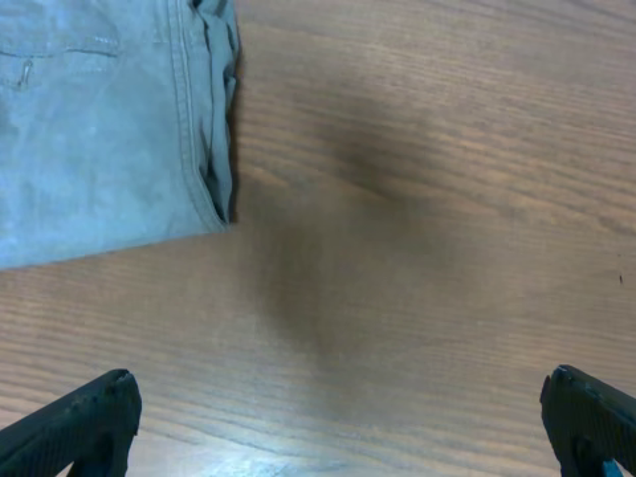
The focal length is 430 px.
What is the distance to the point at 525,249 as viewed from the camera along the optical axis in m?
0.312

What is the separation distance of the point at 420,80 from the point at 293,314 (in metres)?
0.219

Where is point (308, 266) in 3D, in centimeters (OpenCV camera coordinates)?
(-0.7, 2.0, 30.6)

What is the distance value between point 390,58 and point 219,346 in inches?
10.47

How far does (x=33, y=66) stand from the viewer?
1.047 feet

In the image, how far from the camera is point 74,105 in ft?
0.987

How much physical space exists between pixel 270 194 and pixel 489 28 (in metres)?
0.247

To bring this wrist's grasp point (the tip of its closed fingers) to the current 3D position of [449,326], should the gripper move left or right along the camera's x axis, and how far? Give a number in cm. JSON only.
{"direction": "right", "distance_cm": 8.7}

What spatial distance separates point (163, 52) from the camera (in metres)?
0.303

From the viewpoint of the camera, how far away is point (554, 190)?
1.072 ft

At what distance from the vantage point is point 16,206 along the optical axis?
0.931 ft

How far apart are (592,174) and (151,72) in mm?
341

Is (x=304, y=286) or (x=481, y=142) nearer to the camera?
(x=304, y=286)

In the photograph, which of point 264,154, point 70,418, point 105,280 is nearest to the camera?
point 70,418

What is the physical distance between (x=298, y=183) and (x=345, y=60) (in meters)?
0.119

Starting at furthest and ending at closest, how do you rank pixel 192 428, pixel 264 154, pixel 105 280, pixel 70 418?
pixel 264 154 > pixel 105 280 > pixel 192 428 > pixel 70 418

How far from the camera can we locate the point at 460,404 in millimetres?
280

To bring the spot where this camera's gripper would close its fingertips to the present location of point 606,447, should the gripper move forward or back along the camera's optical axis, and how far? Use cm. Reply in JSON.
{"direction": "back", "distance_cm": 2.5}

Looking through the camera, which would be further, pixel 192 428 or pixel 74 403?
pixel 192 428

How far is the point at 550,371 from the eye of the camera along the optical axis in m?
0.286

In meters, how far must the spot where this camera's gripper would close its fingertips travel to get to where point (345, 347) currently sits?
0.199

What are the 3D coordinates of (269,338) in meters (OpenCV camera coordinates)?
(-0.032, 0.067, 0.290)

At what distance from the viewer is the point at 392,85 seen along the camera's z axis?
352 millimetres

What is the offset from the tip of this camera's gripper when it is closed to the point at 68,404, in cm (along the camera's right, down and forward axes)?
(-4.8, -0.5, -1.8)

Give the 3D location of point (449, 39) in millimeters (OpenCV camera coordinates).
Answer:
(115, -174, 368)

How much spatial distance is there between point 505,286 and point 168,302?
23.6 centimetres

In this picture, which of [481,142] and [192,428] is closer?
[192,428]
